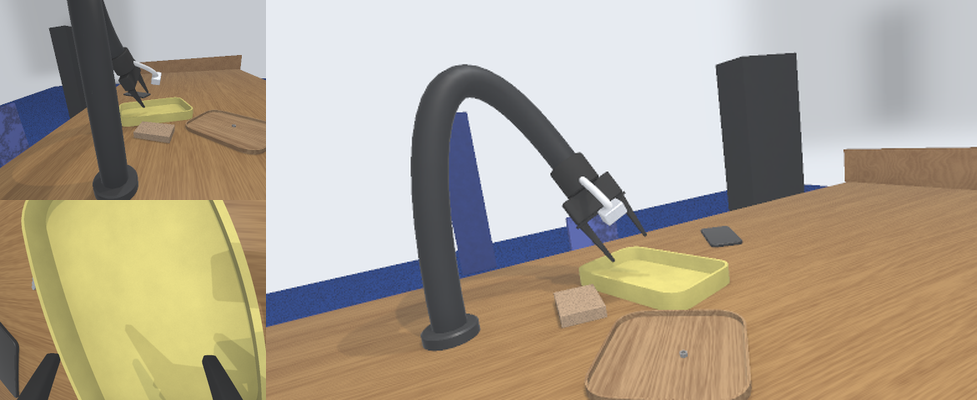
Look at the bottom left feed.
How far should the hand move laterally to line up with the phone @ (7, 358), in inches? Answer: left by 8.8 inches
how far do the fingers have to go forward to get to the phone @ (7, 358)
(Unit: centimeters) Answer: 13.4 centimeters
